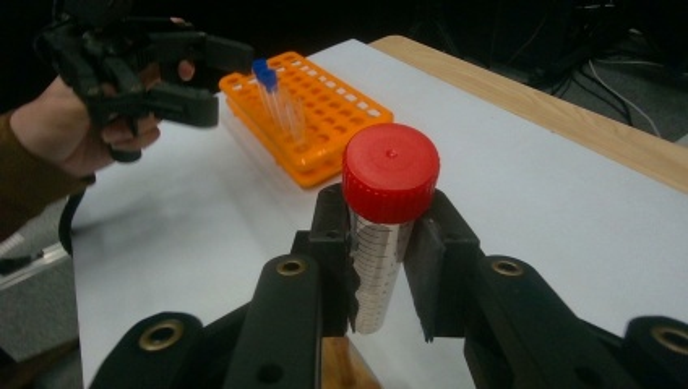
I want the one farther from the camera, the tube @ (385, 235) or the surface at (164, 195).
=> the surface at (164, 195)
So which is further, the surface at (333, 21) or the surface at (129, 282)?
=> the surface at (333, 21)
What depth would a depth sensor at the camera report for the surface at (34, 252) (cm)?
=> approx. 125.1 cm
